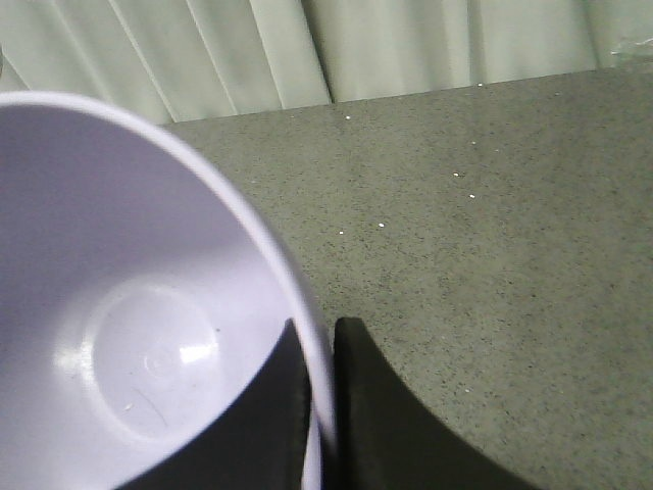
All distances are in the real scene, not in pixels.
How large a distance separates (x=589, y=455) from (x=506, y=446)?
2.41 inches

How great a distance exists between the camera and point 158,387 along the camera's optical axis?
16.8cm

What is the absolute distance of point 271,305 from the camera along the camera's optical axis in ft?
0.485

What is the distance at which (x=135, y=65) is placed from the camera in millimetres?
920

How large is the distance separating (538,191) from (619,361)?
0.232 metres

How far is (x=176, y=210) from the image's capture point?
15.1 centimetres

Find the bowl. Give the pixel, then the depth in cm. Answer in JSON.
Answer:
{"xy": [122, 306], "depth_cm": 17.3}

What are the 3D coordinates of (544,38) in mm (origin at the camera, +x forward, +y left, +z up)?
(746, -321, 280)

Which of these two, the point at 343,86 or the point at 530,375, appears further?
the point at 343,86

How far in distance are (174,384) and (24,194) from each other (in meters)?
0.074

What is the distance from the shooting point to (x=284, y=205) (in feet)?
2.369

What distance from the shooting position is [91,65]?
93.3cm

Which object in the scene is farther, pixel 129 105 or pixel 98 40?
pixel 129 105

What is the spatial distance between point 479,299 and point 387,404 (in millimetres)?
475

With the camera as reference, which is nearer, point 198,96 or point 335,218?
point 335,218

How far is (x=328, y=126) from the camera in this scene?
84.1 centimetres

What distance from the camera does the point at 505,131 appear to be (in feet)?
2.327

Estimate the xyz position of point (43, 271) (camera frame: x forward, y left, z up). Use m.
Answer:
(0.164, 0.090, -0.013)
